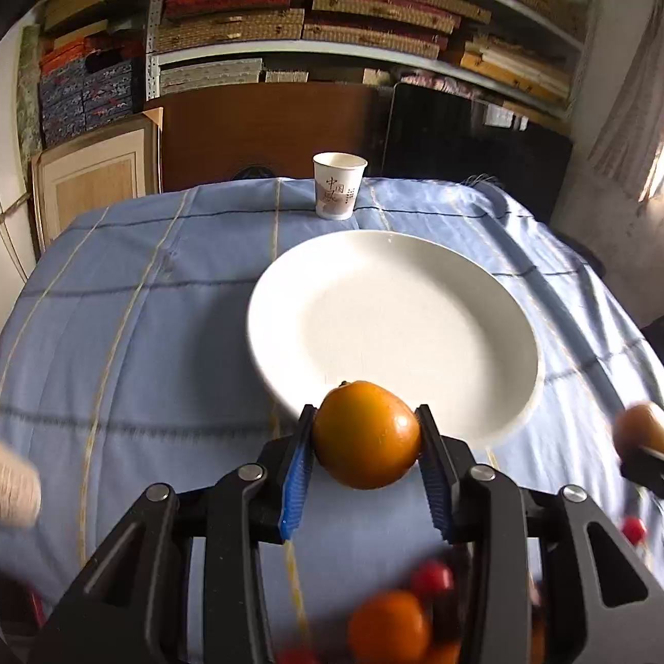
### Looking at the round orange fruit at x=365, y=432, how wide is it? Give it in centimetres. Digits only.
3.7

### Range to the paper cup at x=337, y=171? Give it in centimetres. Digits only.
36.3

